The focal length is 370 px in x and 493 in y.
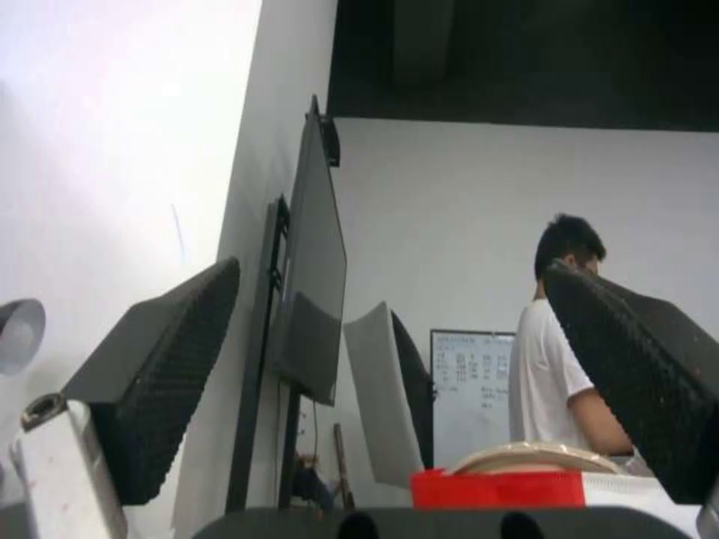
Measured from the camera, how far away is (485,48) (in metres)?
2.993

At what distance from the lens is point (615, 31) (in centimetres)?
291.6

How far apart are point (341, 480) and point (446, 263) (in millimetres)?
1501

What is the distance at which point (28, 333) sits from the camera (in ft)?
2.570

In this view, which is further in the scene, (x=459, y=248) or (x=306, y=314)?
(x=459, y=248)

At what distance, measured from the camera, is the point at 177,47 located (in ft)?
3.610

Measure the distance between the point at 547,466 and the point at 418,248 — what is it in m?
2.862

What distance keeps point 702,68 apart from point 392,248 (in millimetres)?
2732

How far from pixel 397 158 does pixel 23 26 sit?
8.305 feet

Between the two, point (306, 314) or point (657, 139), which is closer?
point (306, 314)

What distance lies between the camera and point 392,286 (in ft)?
9.883

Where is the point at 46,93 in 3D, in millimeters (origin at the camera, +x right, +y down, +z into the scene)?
(-943, -399, 1095)

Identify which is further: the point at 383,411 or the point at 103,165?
the point at 383,411

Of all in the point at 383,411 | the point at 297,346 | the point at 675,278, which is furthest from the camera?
the point at 675,278

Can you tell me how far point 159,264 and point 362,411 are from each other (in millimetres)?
1380

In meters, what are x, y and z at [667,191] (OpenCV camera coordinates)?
(2.576, -0.489, 3.006)

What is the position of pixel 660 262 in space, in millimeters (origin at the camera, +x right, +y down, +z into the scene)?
(2411, -42, 2877)

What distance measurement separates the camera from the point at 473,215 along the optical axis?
122.07 inches

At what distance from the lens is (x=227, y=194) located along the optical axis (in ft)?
3.229

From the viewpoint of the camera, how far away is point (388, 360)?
5.743ft

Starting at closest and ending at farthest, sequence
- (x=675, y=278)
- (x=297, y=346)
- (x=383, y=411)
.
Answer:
1. (x=297, y=346)
2. (x=383, y=411)
3. (x=675, y=278)

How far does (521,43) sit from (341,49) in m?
1.494

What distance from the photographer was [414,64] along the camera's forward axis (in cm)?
280.7
